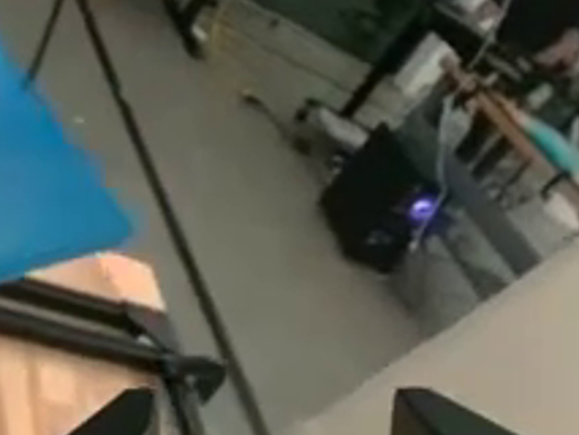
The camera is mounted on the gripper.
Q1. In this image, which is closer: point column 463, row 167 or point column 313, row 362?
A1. point column 313, row 362

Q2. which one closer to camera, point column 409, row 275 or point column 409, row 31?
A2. point column 409, row 275

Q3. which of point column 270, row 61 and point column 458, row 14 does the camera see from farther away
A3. point column 270, row 61

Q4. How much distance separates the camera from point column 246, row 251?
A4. 3.31 m

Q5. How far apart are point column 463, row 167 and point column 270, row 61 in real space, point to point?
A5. 1.94 m

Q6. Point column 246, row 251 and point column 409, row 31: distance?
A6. 2.16 m

